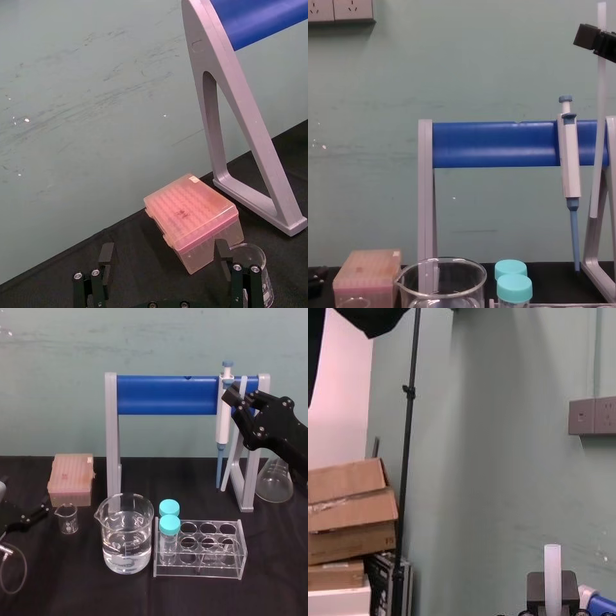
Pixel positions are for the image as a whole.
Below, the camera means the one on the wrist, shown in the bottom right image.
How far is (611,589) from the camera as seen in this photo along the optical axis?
0.83 m

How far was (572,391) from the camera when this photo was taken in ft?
3.14

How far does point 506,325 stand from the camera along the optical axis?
4.054 feet

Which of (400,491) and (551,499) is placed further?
(400,491)

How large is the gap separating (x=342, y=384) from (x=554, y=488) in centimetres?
194.9

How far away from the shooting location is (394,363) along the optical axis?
2.25 meters

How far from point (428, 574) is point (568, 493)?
3.083 feet

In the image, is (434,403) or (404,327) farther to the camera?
(404,327)

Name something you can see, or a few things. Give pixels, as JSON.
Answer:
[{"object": "rod", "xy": [552, 572]}]

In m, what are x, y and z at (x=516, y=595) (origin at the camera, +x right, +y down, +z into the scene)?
(0.164, 0.397, 1.144)

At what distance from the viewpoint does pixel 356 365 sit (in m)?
2.61

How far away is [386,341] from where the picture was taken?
239.9cm

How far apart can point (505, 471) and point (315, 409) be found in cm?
171.5

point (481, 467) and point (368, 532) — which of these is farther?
point (368, 532)

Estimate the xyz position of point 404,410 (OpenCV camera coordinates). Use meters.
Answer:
(-0.294, -0.273, 2.087)

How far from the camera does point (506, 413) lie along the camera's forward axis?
4.003ft

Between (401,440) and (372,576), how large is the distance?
27.25 inches

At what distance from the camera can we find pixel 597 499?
0.87m
